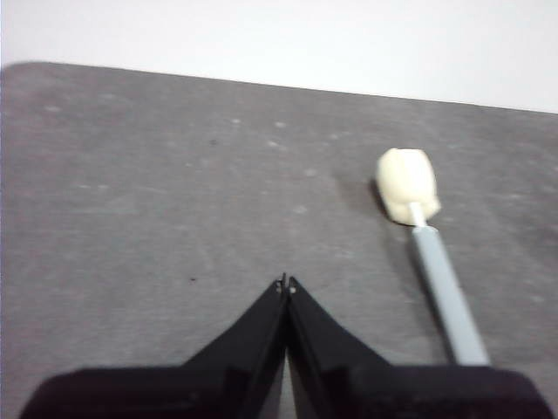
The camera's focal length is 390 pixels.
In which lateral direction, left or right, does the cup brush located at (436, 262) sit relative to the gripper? right
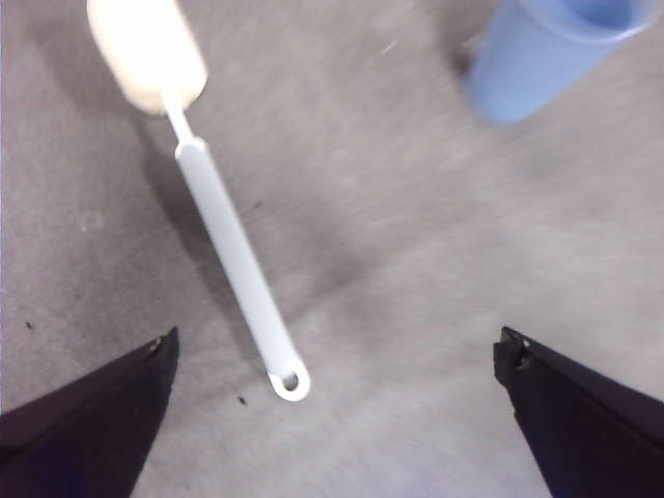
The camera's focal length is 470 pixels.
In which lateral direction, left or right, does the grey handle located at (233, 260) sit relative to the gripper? left
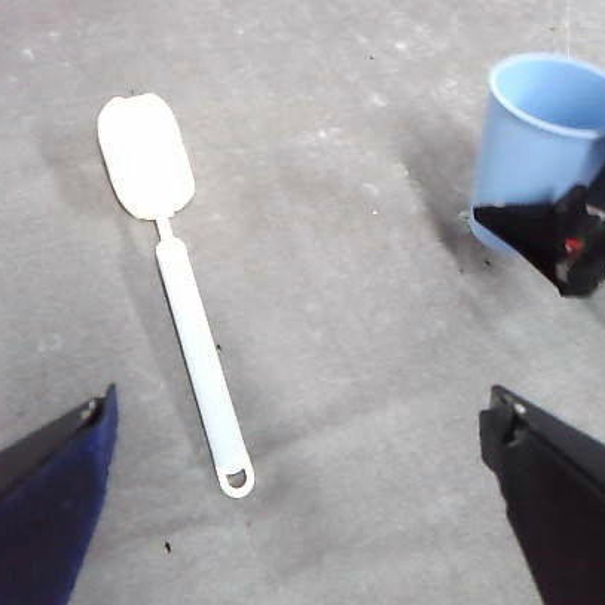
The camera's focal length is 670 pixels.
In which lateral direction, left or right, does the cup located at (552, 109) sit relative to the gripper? right
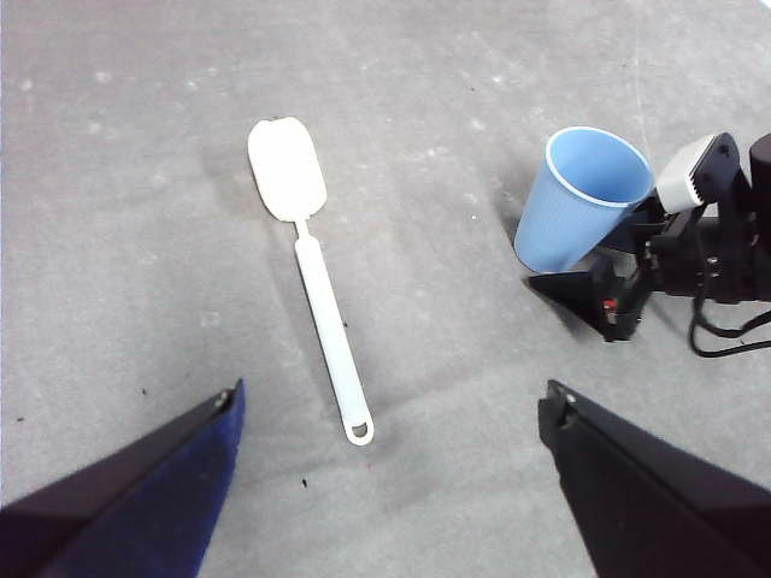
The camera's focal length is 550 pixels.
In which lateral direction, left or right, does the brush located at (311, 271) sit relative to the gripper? left
